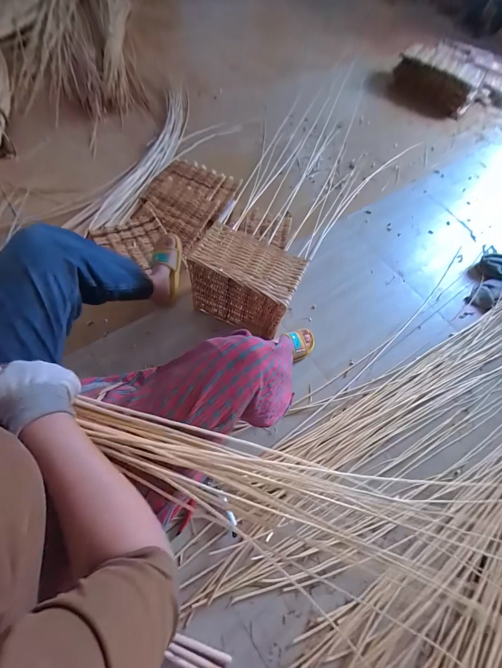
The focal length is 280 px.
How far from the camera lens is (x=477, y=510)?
804 mm

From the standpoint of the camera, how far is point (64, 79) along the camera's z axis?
4.596 ft

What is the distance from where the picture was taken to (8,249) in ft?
1.57

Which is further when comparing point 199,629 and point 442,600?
point 442,600

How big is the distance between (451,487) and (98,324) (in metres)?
1.23

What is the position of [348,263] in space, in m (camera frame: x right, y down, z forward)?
(0.397, -0.288, 1.140)

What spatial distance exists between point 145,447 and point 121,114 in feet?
5.64

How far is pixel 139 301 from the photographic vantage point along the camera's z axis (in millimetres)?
941

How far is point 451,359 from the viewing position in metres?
1.03

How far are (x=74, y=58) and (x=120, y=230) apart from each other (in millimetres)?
1070

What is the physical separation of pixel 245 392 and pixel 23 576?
0.33 meters

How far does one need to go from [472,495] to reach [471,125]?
2159 mm

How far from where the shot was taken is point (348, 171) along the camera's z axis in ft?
5.02

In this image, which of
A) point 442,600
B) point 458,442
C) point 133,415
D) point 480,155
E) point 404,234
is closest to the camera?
point 133,415

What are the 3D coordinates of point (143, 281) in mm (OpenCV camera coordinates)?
(-312, -154, 805)

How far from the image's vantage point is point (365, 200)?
1.52 m

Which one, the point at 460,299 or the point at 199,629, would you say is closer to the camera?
the point at 199,629

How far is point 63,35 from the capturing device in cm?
144.7

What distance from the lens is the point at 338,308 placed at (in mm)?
1070

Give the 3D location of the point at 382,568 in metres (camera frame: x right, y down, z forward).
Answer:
(0.339, 0.606, 0.720)

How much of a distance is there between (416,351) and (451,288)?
1.309 ft

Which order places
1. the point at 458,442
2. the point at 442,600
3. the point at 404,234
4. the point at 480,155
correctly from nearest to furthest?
the point at 442,600 < the point at 458,442 < the point at 404,234 < the point at 480,155

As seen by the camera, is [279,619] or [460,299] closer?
[279,619]
